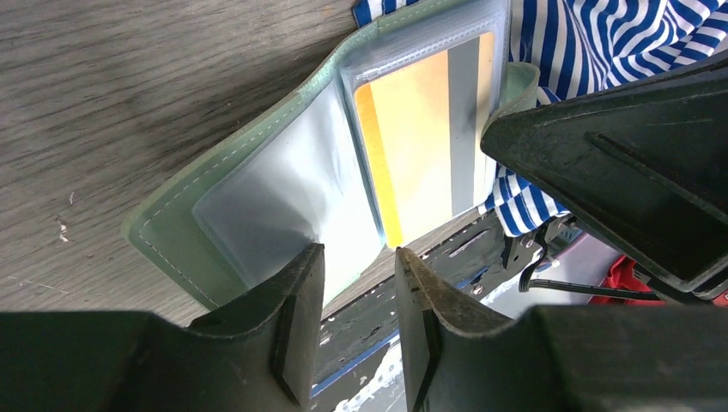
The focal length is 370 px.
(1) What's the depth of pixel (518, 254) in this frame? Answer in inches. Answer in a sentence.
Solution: Pixel (518, 254) lies at roughly 12.2 in from the camera.
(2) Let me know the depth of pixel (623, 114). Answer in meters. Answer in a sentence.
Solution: Pixel (623, 114) appears at a camera distance of 0.113 m.
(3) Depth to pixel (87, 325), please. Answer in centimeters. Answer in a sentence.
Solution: Relative to the camera, pixel (87, 325) sits at a depth of 3.3 cm.
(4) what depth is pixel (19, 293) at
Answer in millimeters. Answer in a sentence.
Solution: In this image, the depth of pixel (19, 293) is roughly 107 mm.
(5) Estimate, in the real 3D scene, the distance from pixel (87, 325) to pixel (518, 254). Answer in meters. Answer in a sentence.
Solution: The distance of pixel (87, 325) from pixel (518, 254) is about 0.317 m.
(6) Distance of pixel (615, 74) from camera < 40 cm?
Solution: Yes.
